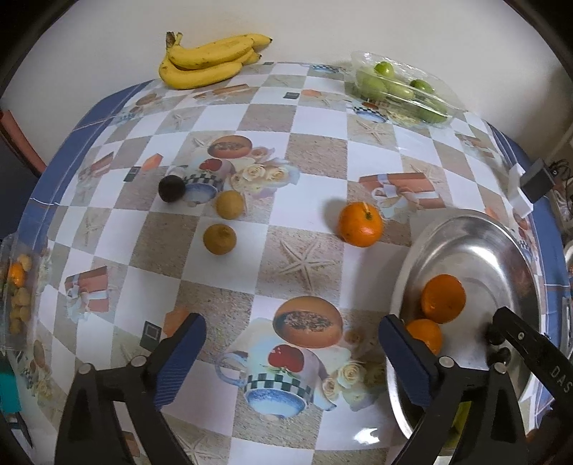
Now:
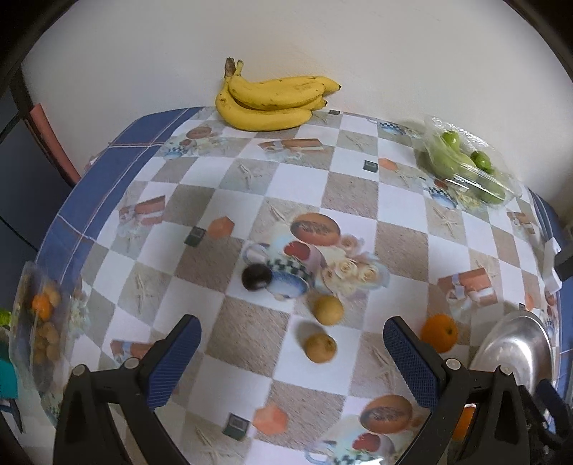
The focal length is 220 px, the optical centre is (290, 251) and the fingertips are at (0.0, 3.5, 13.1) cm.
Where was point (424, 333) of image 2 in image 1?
[341, 227]
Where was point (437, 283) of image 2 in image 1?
[359, 181]
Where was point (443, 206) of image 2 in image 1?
[370, 120]
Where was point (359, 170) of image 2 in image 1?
[279, 99]
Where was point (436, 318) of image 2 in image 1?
[351, 204]
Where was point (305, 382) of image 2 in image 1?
[210, 280]
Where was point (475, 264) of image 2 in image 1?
[410, 168]
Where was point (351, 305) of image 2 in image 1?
[258, 202]
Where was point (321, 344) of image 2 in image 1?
[214, 230]
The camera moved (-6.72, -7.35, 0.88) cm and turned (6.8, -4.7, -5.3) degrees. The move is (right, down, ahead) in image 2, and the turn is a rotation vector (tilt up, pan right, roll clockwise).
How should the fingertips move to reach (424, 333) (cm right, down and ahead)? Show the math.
In image 1: (341, 227)
Lens distortion: too large to triangulate
Depth by eye ≈ 16.4 cm
Right of the camera ≈ 12.2 cm
Down from the camera ≈ 7.5 cm
Offset = (right, down, depth) − fingertips = (12.2, 7.5, 16.4) − (0.0, 3.5, 13.1) = (12.2, 4.0, 3.3) cm
Between the fingers? no
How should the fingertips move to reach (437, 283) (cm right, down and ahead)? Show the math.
In image 1: (359, 181)
Lens distortion: too large to triangulate
Depth by eye ≈ 19.7 cm
Right of the camera ≈ 15.8 cm
Down from the camera ≈ 3.4 cm
Offset = (right, down, depth) − fingertips = (15.8, 3.4, 19.7) − (0.0, 3.5, 13.1) = (15.8, -0.1, 6.6) cm
Between the fingers? no
